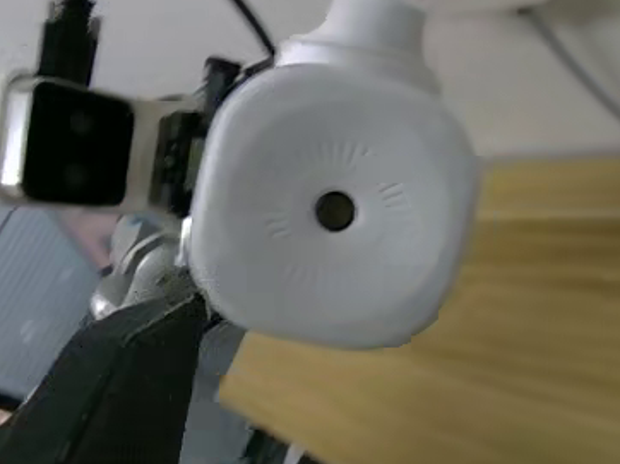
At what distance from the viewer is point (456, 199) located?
0.130 metres

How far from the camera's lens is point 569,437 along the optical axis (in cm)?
37.5

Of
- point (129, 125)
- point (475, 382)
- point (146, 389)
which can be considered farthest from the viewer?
point (475, 382)

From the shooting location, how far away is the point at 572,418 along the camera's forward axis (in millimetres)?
380

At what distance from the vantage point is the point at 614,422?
1.170 ft

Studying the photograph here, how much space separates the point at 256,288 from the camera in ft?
0.433

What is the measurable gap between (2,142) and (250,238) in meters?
0.138

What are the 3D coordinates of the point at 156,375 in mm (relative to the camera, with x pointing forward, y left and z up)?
(82, 18, -17)

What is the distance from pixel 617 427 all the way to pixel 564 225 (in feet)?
0.517

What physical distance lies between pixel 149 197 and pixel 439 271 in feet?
0.484

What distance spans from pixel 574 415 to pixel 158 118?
0.290 meters

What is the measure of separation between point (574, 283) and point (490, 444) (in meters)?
0.120

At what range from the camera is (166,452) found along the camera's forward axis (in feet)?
0.275

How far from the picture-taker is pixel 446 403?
473mm

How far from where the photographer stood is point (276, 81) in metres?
0.128

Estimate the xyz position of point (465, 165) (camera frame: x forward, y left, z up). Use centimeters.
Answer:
(13.1, -3.1, 1.3)

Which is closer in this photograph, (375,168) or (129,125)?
(375,168)

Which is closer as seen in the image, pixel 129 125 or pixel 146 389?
pixel 146 389

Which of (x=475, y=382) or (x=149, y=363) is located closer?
(x=149, y=363)

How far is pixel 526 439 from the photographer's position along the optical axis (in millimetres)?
400

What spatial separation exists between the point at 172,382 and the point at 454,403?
1.350 ft

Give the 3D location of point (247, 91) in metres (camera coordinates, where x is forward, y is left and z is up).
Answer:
(0.128, 0.011, 0.026)

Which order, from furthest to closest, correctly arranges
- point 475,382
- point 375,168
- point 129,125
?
point 475,382
point 129,125
point 375,168
